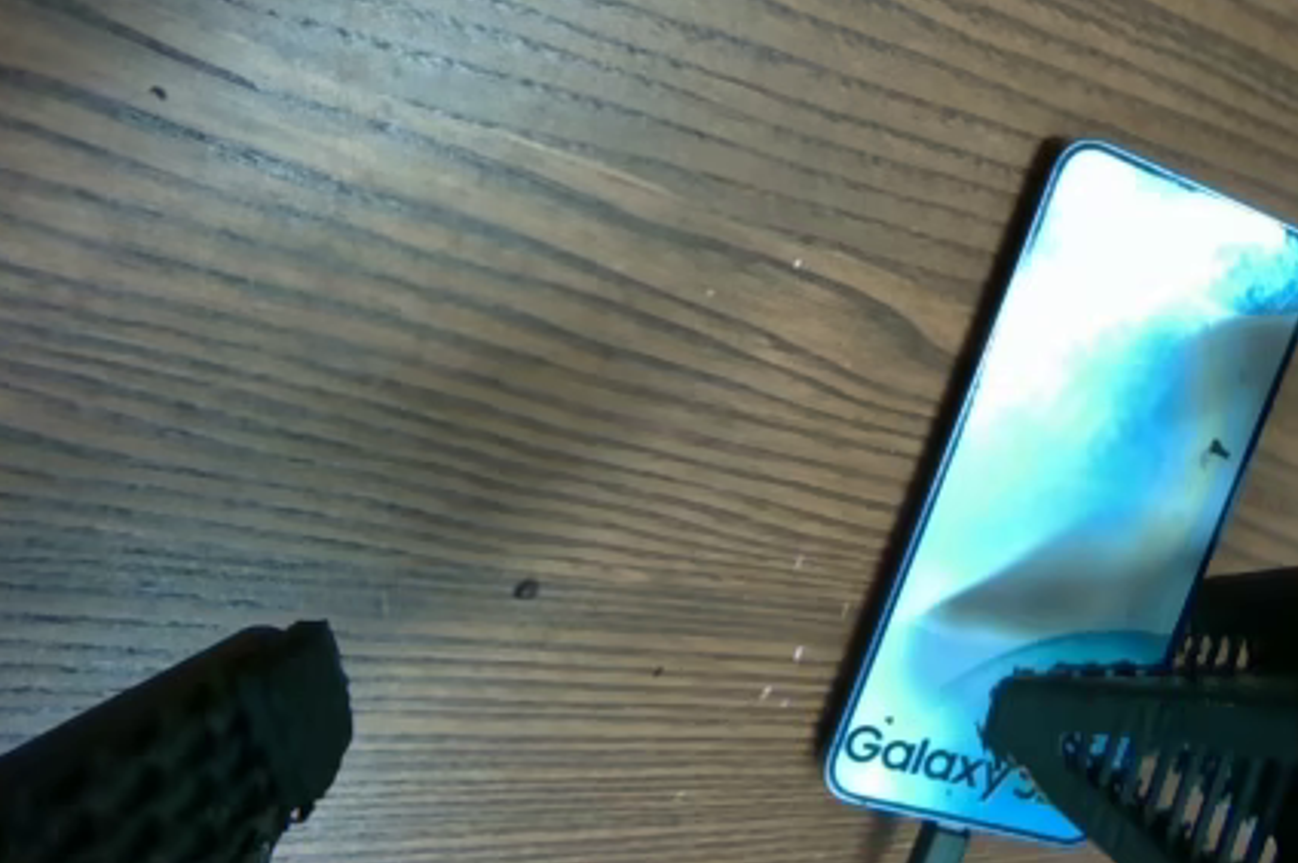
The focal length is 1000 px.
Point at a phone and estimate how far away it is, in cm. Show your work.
Location: (1164, 283)
Edge pixels: (940, 822), (1200, 187)
Span in pixels = √((1200 − 940)² + (822 − 187)²) = 686 px
Real span ≈ 16.2 cm
Depth = focal length × real span ÷ span in pixels = 1000 × 16.2 ÷ 686 = 23.6 cm
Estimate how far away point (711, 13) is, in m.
0.169
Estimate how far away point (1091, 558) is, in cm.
23.6
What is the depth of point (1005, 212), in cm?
21.9
